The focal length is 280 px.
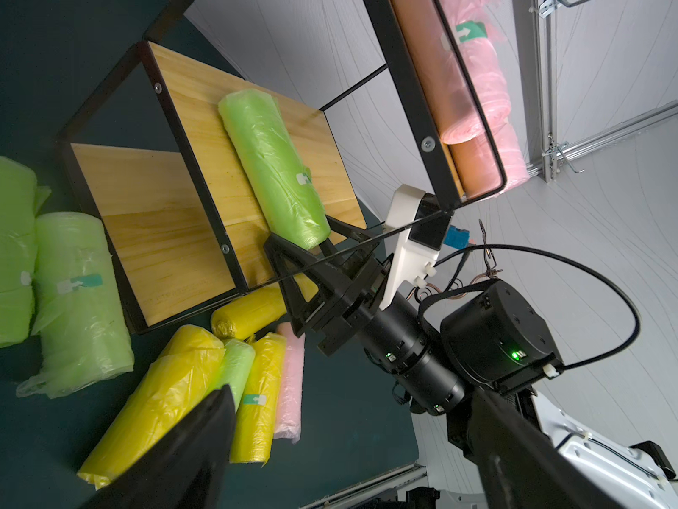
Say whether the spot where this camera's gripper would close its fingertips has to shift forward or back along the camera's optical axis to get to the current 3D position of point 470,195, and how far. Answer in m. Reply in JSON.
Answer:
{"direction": "forward", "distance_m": 0.059}

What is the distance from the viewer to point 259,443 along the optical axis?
34.6 cm

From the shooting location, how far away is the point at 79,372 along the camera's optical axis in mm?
239

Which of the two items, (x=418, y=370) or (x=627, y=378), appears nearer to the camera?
(x=418, y=370)

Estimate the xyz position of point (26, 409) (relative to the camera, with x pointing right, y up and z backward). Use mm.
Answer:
(-245, -114, -240)

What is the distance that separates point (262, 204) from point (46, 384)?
8.35 inches

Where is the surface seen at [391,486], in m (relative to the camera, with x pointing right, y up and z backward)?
(0.114, -0.460, -0.610)

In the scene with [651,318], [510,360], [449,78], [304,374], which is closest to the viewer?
[449,78]

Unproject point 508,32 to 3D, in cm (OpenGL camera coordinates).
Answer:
(35.7, 43.5, -56.5)

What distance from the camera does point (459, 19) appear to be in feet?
0.510

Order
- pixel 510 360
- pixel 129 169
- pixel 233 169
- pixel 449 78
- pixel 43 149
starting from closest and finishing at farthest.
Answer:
pixel 449 78 → pixel 510 360 → pixel 233 169 → pixel 43 149 → pixel 129 169

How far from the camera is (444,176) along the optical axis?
0.154 meters

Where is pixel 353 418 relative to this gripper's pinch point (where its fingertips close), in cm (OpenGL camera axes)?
(2.5, -26.0, -48.6)

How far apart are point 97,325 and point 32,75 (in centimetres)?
26.1

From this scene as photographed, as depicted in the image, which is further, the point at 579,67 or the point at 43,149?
the point at 579,67

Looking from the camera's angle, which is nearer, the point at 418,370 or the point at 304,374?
the point at 418,370

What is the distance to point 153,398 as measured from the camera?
0.275m

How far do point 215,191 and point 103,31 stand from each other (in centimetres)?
34.6

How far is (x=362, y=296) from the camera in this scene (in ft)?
0.766

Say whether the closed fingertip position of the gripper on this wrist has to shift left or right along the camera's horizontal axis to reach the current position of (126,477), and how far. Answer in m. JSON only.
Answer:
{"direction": "left", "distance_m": 0.049}

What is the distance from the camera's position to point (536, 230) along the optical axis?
0.827 meters

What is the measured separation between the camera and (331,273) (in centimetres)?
23.9

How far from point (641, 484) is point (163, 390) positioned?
0.417 m

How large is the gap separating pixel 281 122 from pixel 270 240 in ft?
0.355

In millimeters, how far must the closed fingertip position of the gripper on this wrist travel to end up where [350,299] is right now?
132

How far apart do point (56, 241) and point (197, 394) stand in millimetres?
178

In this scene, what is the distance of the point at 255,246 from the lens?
0.829 feet
